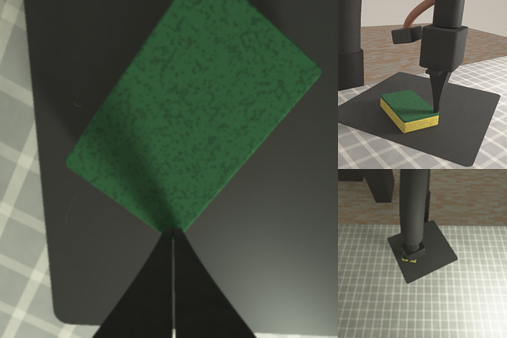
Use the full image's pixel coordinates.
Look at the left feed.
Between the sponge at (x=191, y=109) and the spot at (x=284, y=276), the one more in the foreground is the sponge at (x=191, y=109).
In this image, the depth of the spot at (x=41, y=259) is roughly 167 millimeters.
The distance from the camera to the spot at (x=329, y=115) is 138 millimeters.
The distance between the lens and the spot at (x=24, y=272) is 169 millimeters.
